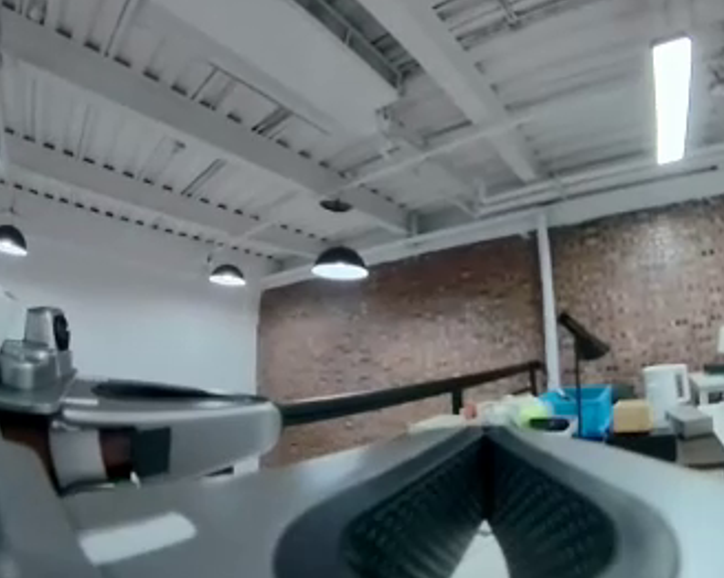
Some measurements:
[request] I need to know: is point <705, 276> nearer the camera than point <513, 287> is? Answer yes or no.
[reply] yes
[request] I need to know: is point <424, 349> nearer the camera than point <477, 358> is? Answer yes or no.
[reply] no
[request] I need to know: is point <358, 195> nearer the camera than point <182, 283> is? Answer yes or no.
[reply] yes
